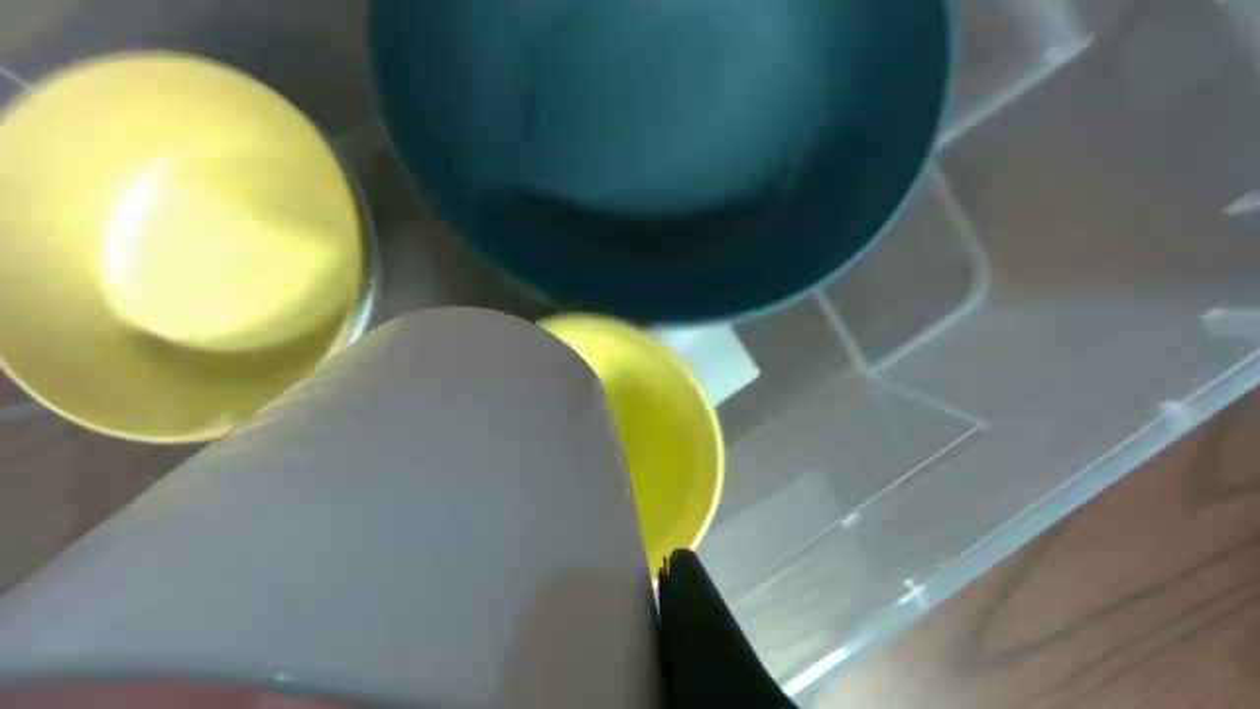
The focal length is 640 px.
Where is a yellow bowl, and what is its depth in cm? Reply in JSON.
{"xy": [168, 237], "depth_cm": 22.9}
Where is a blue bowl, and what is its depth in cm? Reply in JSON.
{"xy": [650, 138], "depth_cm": 24.5}
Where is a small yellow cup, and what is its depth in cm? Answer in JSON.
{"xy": [670, 444], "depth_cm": 16.8}
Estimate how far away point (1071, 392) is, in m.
0.298
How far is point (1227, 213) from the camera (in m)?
0.303
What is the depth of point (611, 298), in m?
0.199
